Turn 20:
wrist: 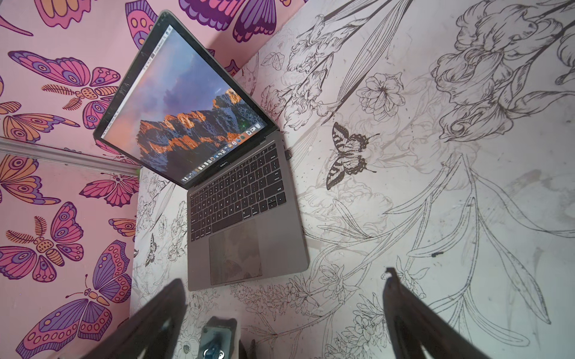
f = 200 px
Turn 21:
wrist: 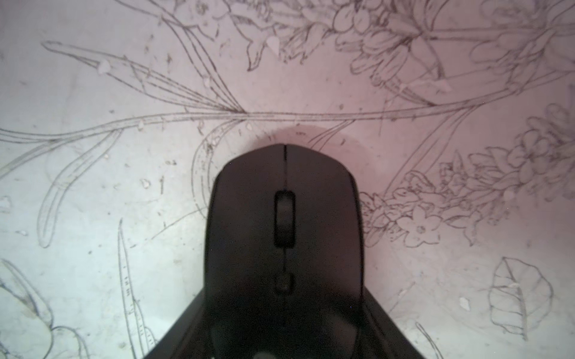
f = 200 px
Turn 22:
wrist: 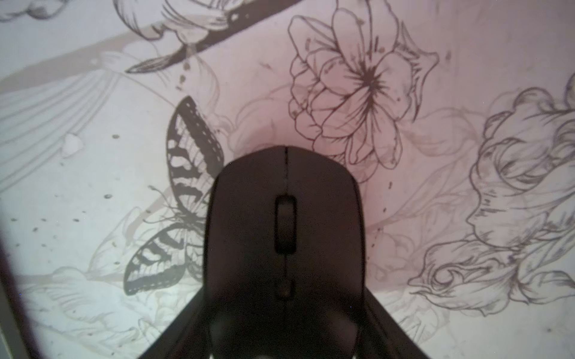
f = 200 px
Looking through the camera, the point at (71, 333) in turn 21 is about 10 centimetres away.
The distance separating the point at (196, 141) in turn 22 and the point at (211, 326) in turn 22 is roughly 6 centimetres.
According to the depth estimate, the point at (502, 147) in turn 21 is 9 centimetres from the camera.
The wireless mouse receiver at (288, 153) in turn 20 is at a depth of 33 centimetres.
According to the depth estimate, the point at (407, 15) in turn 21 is 8 centimetres from the camera.
